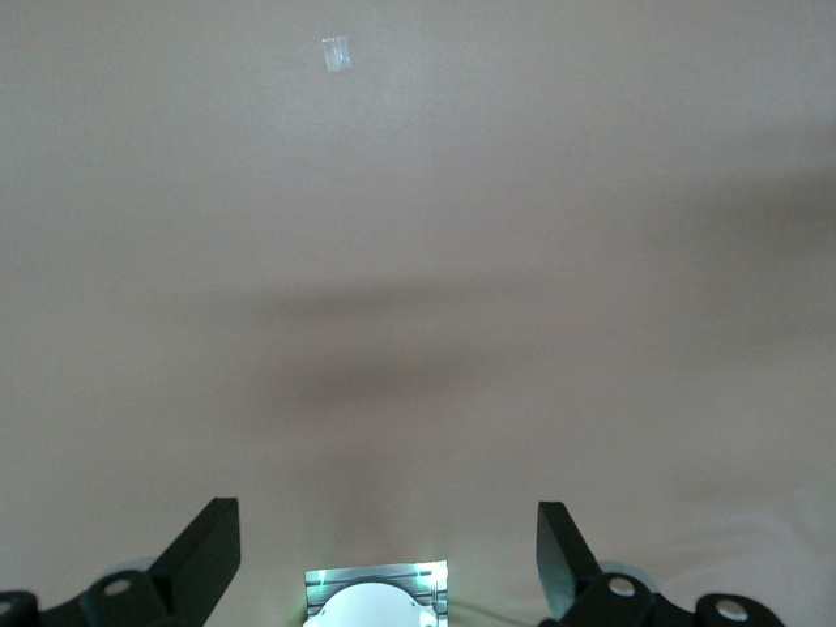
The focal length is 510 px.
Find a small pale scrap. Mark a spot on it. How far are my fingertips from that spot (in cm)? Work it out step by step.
Where the fingertips would meet: pixel (390, 510), depth: about 16.4 cm
Small pale scrap: pixel (336, 54), depth: about 51.1 cm
Forward = object depth - fingertip depth = 51.1 - 16.4 = 34.7 cm
Right of the fingertips: about -7.7 cm
Down from the fingertips: about -33.1 cm
Total distance = sqrt(forward^2 + right^2 + down^2) = sqrt(34.7^2 + (-7.7)^2 + (-33.1)^2) = 48.6 cm
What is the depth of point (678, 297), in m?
0.618
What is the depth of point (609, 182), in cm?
57.1
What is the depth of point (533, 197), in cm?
57.0
